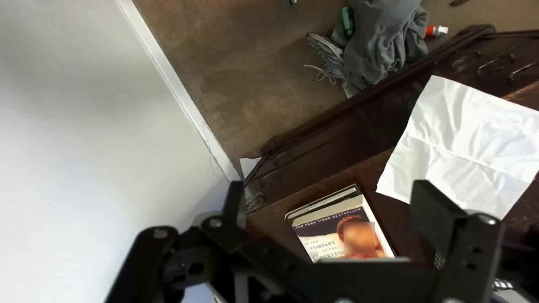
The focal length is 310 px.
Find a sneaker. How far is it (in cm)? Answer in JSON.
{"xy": [330, 51], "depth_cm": 111.4}
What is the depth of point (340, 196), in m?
0.542
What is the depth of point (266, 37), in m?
1.222
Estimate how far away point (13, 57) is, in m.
0.799
